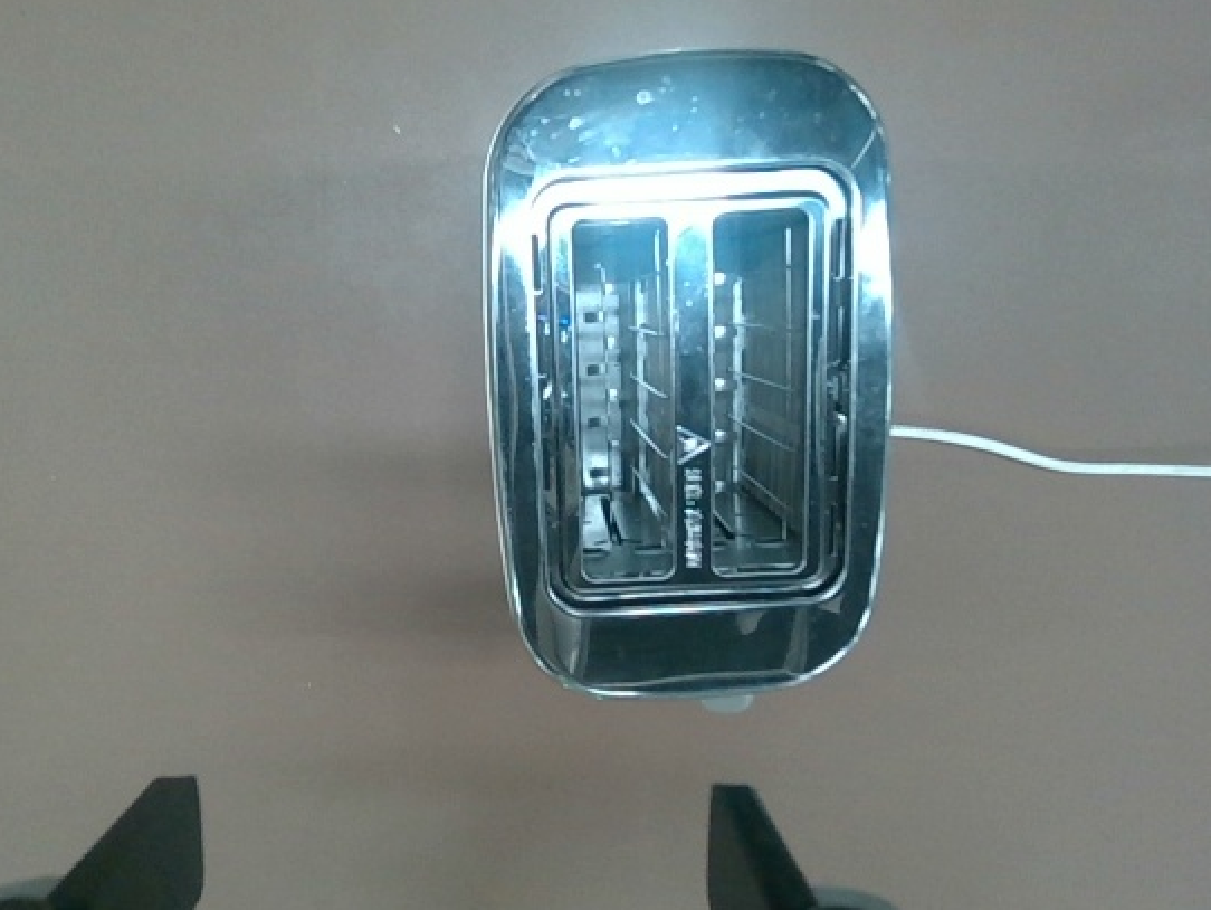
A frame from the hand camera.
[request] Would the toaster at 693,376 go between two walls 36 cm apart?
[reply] yes
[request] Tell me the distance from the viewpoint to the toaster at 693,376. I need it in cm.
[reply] The toaster at 693,376 is at a depth of 33.7 cm.
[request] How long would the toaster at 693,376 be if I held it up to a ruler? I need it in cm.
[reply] The longest side of the toaster at 693,376 is approximately 24.7 cm.
